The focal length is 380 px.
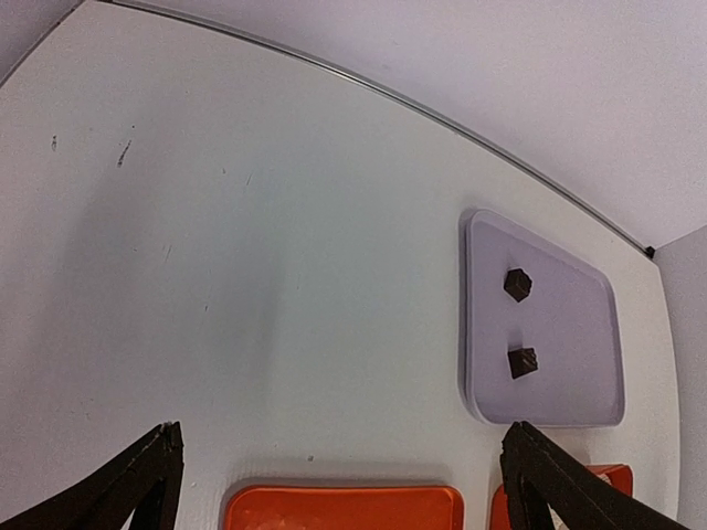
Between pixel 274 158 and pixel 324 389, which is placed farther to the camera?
pixel 274 158

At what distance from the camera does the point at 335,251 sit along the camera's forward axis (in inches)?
11.70

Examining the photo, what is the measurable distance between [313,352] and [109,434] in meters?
0.149

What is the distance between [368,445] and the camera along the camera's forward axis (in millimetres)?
247

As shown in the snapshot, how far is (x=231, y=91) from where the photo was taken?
0.317 metres

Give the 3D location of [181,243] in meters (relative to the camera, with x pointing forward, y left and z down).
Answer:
(0.247, 0.113, -0.011)

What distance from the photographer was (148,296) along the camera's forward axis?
8.81 inches

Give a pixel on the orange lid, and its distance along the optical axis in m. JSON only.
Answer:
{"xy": [344, 502], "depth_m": 0.221}

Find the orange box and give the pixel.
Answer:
(613,476)

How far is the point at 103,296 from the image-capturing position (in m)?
0.210

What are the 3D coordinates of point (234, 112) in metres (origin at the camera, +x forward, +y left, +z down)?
(0.309, 0.096, -0.130)

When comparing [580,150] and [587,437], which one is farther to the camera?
[580,150]

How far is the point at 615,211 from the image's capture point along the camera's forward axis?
1.935ft

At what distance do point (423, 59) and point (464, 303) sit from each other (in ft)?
0.936

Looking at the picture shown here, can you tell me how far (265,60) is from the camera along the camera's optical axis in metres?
0.352

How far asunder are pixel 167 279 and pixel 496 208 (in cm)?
35.6

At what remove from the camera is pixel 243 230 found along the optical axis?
0.271 m

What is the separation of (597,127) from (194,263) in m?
0.540

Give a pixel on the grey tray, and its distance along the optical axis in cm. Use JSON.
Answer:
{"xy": [580, 332], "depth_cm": 40.2}

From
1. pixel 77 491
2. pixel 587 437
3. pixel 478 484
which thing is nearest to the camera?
pixel 77 491
